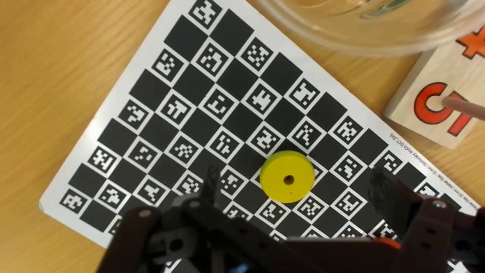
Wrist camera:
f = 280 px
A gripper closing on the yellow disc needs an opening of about 4 cm.
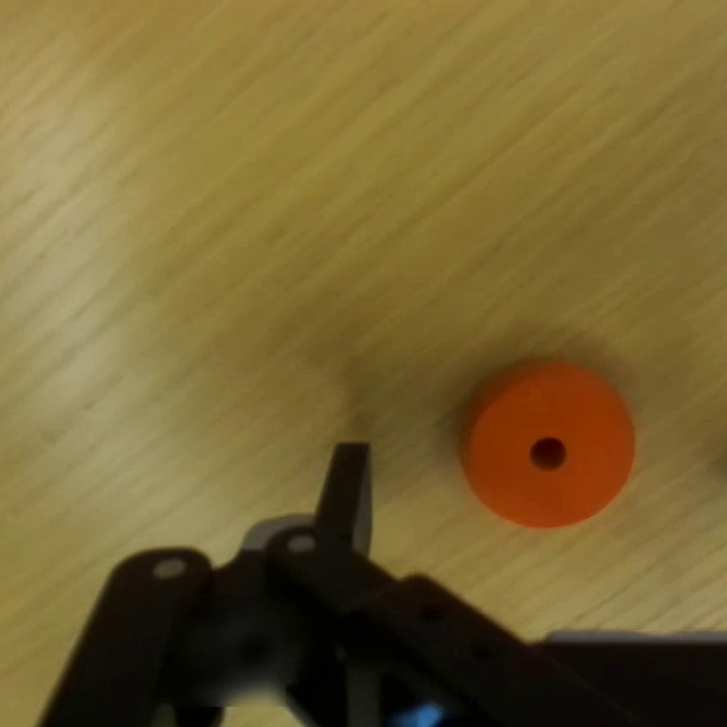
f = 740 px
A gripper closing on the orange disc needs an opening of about 4 cm.
